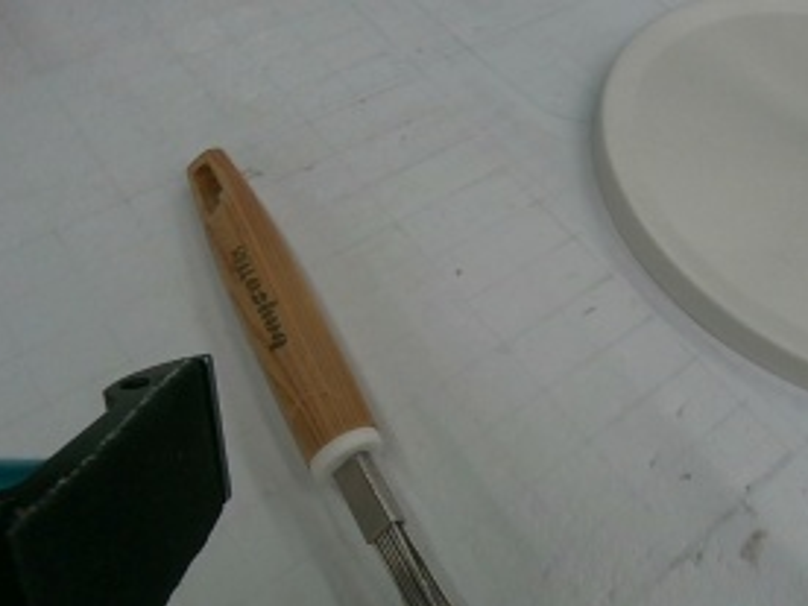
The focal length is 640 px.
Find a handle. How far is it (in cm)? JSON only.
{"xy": [317, 390], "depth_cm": 15.6}
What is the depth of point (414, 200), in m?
0.222
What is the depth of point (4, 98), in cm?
23.0
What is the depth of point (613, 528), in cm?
17.0
